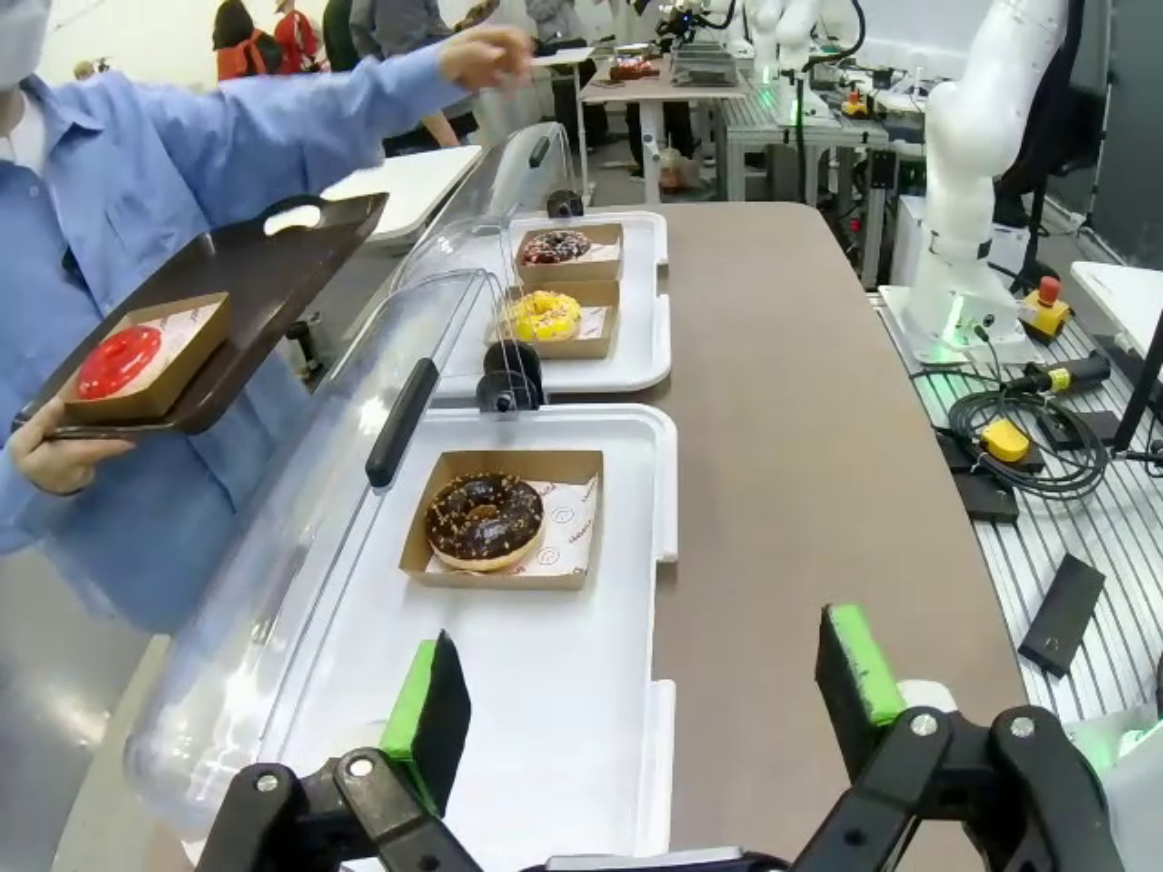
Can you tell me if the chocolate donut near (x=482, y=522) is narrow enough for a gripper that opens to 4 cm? nope
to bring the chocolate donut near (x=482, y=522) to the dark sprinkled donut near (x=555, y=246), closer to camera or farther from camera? farther
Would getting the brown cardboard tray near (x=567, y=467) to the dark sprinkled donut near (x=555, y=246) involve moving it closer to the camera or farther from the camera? farther
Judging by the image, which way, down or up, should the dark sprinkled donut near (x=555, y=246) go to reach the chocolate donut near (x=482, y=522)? down
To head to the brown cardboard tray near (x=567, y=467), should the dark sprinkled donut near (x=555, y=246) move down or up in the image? down
